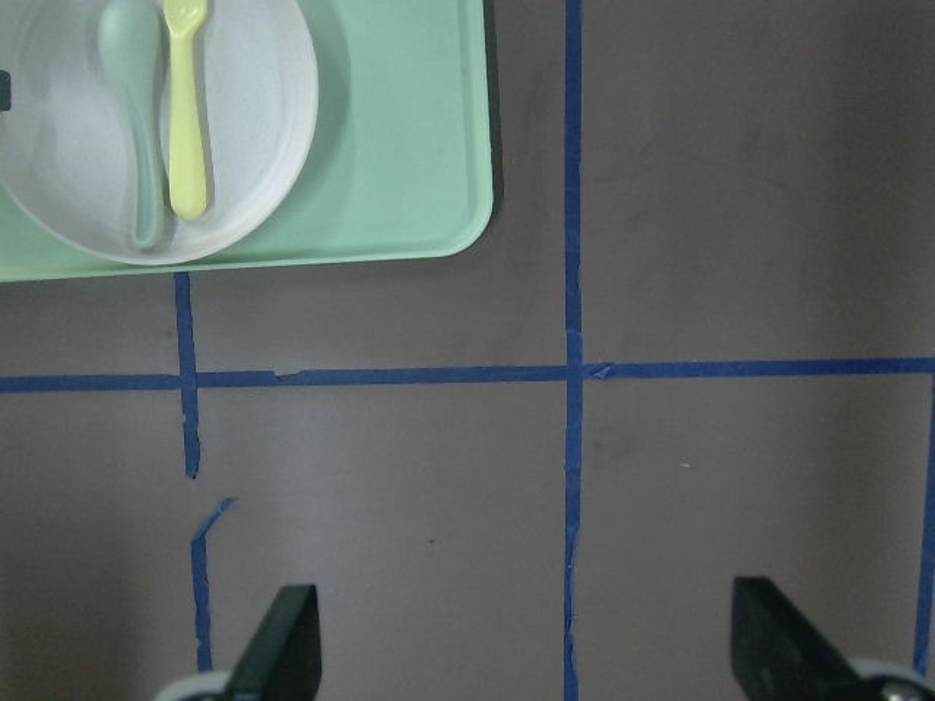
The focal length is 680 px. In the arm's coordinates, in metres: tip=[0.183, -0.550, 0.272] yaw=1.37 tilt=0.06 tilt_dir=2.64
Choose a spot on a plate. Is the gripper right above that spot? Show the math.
Plate: at (262, 88)
Where the gripper would land: (485, 424)
Error right in the image ≈ -0.129 m
Error up in the image ≈ 0.208 m
Image right, in the arm's axes = (cos(yaw), sin(yaw)) = (cos(1.37), sin(1.37)) = (0.199, 0.980)
Image up, in the arm's axes = (-sin(yaw), cos(yaw)) = (-0.980, 0.199)
Move = error right * image right + error up * image up = -0.129 * (0.199, 0.980) + 0.208 * (-0.980, 0.199) = (-0.230, -0.085) m
Target = tip + move = (0.183, -0.550) + (-0.230, -0.085) = (-0.047, -0.635) m
Distance to move = sqrt((-0.230)^2 + (-0.085)^2) = 0.245 m
Lined up (within 0.02 m)? 0.245 >= 0.02, so no
